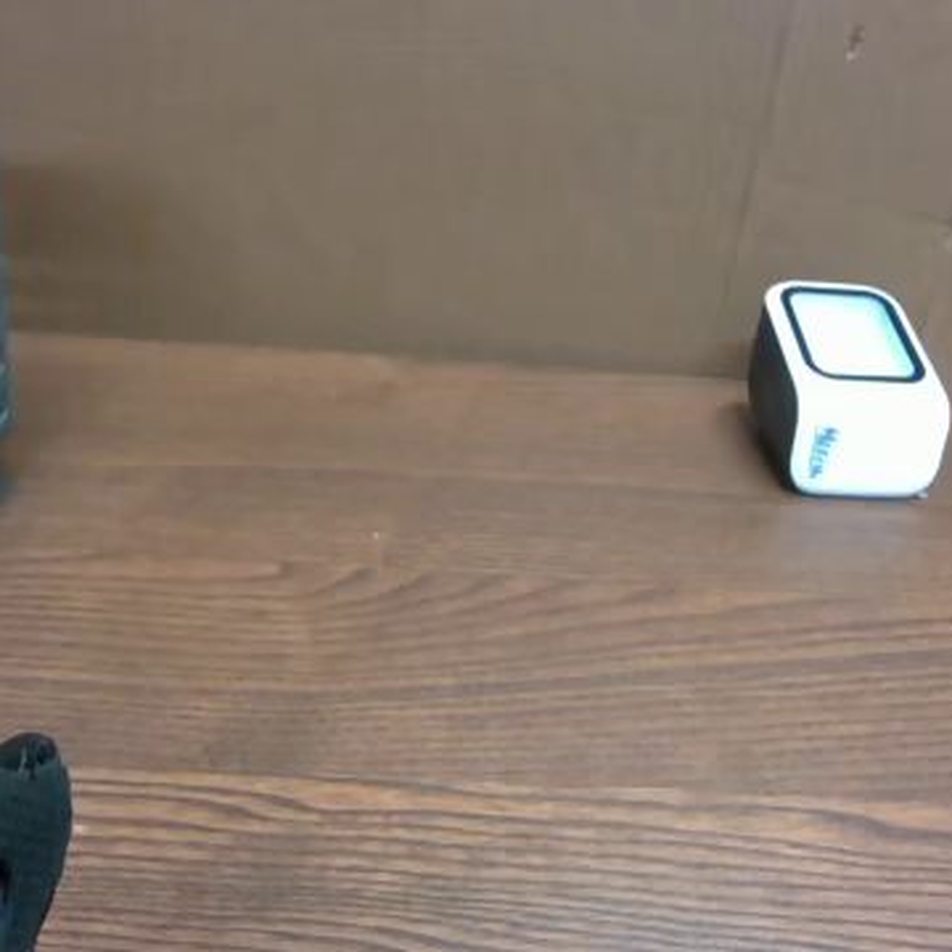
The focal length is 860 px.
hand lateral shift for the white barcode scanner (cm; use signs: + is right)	18.4
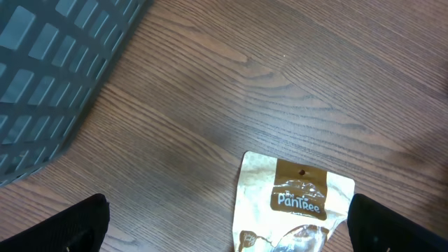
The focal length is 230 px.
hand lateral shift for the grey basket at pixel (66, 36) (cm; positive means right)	-12.1
